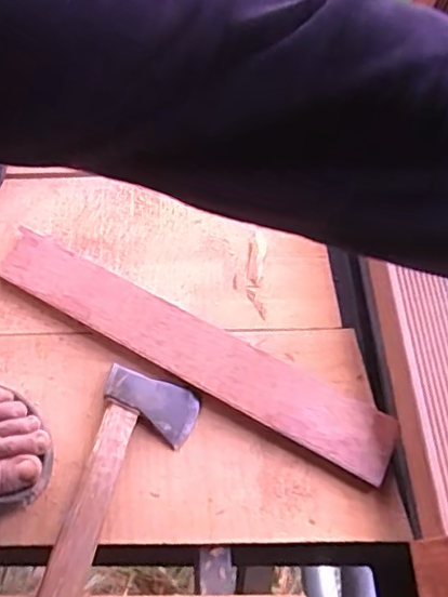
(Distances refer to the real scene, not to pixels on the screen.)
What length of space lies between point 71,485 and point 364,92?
455 mm

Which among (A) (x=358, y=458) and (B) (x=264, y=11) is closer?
(B) (x=264, y=11)

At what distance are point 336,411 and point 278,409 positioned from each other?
5.2 centimetres

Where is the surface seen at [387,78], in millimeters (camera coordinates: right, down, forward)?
(53, -72, 204)

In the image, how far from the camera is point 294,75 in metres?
0.199

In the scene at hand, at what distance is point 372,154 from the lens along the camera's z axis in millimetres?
210

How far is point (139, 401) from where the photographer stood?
574 millimetres

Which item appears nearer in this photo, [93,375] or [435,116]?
[435,116]

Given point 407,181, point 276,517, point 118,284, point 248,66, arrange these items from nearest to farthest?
point 248,66
point 407,181
point 276,517
point 118,284

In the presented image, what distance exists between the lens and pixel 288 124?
201 mm

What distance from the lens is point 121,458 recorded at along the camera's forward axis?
0.556 meters

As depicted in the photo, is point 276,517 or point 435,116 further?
point 276,517

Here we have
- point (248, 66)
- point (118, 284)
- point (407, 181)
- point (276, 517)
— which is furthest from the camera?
point (118, 284)

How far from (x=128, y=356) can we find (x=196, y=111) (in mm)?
431

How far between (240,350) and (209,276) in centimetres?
9.0

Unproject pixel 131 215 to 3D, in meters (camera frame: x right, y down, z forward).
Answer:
(-0.104, -0.093, 0.675)

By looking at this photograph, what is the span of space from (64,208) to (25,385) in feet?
0.677

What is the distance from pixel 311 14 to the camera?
0.657ft

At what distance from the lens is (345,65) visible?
202 millimetres

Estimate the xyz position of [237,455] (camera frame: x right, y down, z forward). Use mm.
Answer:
(10, 140, 579)

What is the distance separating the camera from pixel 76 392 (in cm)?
59.3

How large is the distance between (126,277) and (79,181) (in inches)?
5.43

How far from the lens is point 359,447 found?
1.893ft
